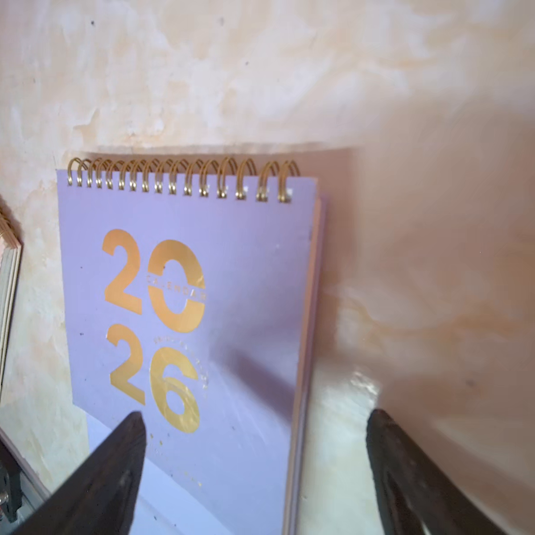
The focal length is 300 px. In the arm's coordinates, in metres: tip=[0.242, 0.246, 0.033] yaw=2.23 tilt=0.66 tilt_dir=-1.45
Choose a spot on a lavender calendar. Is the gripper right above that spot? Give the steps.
Lavender calendar: at (194, 297)
Going straight down, the gripper lands at: (276, 407)
Error right in the image ≈ -0.036 m
Error up in the image ≈ 0.033 m
Image right, in the arm's axes = (cos(yaw), sin(yaw)) = (cos(2.23), sin(2.23)) = (-0.612, 0.790)
Image up, in the arm's axes = (-sin(yaw), cos(yaw)) = (-0.790, -0.612)
Move = error right × image right + error up × image up = -0.036 × (-0.612, 0.790) + 0.033 × (-0.790, -0.612) = (-0.004, -0.049) m
Goal = tip + move = (0.242, 0.246) + (-0.004, -0.049) = (0.238, 0.197) m
Length of the move = √((-0.004)² + (-0.049)²) = 0.049 m
Lined up (within 0.02 m)? 0.049 ≥ 0.02, so no
